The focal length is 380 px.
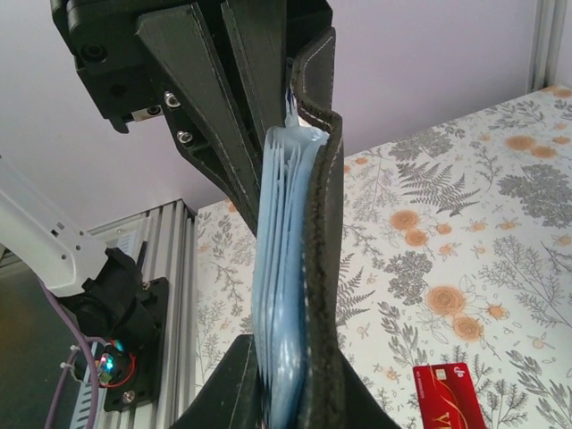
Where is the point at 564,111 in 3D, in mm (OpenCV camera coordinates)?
(461, -171, 636)

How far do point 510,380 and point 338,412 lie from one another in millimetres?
397

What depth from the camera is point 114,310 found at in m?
0.433

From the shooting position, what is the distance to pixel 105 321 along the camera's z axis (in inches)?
17.07

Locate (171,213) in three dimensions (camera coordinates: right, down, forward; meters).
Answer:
(-0.226, -0.003, 0.751)

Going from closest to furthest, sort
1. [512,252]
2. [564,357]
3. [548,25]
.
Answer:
[564,357] < [512,252] < [548,25]

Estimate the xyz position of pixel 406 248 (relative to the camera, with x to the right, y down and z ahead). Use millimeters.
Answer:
(163, 47, 523)

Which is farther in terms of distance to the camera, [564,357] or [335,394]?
[564,357]

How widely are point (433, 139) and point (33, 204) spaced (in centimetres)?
61.0

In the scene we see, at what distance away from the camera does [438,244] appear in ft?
1.681

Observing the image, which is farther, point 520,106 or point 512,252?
point 520,106

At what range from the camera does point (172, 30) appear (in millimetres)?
119

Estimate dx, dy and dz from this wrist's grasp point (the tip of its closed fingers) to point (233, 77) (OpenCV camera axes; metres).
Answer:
(-0.018, -0.080, 0.032)

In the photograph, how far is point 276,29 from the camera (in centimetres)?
12.4

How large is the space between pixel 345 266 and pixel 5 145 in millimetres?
613

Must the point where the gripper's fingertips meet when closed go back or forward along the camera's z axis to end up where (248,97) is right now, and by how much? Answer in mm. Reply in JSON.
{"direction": "forward", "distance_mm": 26}

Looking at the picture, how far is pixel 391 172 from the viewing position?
0.648 metres

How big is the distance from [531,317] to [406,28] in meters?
0.483

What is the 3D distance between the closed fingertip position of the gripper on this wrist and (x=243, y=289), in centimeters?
47.0

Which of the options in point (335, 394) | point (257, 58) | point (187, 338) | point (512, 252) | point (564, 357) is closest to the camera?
point (335, 394)

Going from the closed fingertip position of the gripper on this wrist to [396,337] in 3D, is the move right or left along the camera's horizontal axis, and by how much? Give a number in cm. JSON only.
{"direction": "right", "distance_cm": 12.4}

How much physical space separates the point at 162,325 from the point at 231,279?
117mm

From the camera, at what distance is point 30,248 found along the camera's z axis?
38.0 cm

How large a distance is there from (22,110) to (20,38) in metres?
0.116

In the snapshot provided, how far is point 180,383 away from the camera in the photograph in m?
0.469

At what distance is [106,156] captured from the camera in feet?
2.292

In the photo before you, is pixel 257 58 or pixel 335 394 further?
pixel 257 58
